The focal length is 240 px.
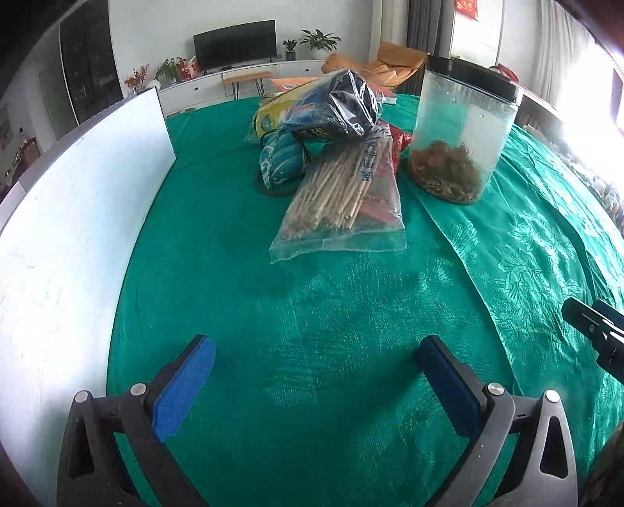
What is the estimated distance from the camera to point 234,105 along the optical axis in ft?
1.19

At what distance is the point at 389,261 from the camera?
146 mm

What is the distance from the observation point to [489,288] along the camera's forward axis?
133 mm

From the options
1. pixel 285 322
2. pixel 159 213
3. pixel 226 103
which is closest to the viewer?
pixel 285 322

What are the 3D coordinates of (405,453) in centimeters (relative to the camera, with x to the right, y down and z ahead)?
(4.2, 8.6, 8.3)

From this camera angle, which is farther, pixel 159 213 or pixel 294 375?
pixel 159 213

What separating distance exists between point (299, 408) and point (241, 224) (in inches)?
5.00

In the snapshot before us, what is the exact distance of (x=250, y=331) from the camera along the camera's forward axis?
0.12 metres

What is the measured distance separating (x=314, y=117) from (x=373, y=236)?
10.4 centimetres

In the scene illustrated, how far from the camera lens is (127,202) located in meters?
0.14

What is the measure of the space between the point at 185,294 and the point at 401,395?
13.4cm

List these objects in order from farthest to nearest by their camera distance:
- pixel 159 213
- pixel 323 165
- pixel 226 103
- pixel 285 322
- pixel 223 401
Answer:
1. pixel 226 103
2. pixel 159 213
3. pixel 323 165
4. pixel 285 322
5. pixel 223 401

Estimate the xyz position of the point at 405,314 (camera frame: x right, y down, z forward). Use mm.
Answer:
(50, 25, 125)

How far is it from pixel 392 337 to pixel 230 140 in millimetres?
280

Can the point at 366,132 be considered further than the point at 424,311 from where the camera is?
Yes

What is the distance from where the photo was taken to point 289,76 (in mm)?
1975

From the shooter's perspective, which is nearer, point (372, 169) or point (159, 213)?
point (372, 169)

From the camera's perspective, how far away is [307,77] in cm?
200.8

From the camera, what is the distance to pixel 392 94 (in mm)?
339

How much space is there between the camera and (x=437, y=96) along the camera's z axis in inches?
5.07

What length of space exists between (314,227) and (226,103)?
1.443 ft

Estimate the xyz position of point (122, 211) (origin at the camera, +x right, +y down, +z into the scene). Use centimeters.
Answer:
(-14.2, -4.3, 13.2)
